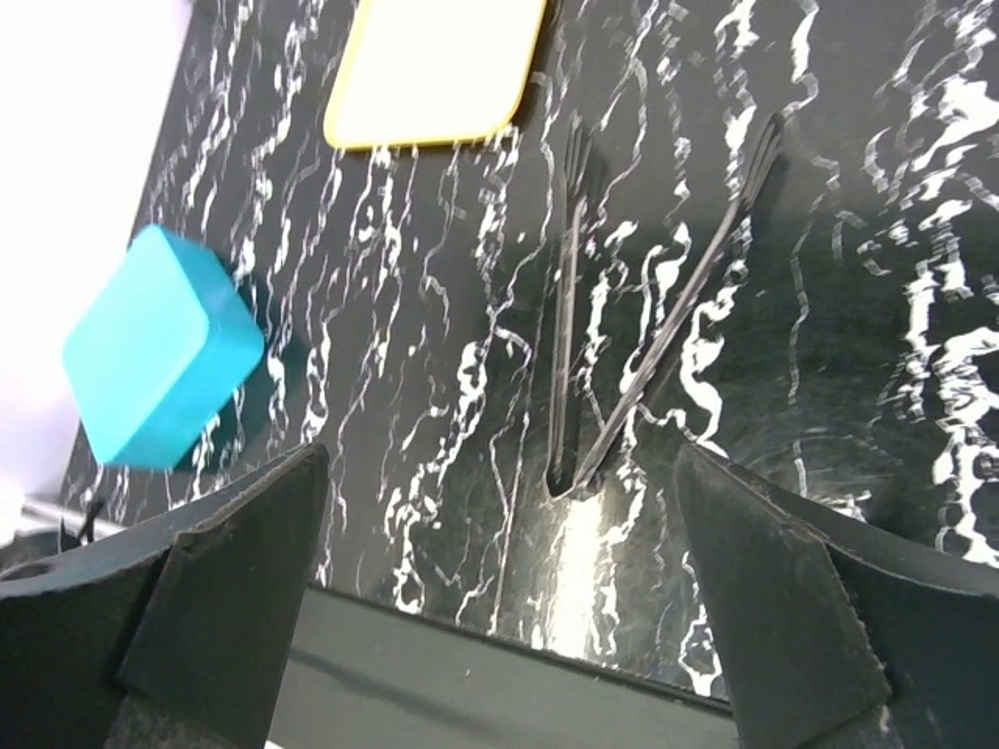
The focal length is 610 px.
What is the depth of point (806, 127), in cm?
38.7
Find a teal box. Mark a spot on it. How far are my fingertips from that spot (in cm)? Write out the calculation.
Where the fingertips would meet: at (498, 461), depth: about 14.9 cm
Teal box: at (167, 342), depth: about 55.1 cm
Ahead = object depth - fingertip depth = 55.1 - 14.9 = 40.2 cm
Right of the fingertips: about -30.5 cm
Down from the fingertips: about -5.5 cm
Distance = sqrt(ahead^2 + right^2 + down^2) = sqrt(40.2^2 + (-30.5)^2 + (-5.5)^2) = 50.8 cm
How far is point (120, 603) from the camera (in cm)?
7.1
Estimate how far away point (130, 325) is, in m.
0.59
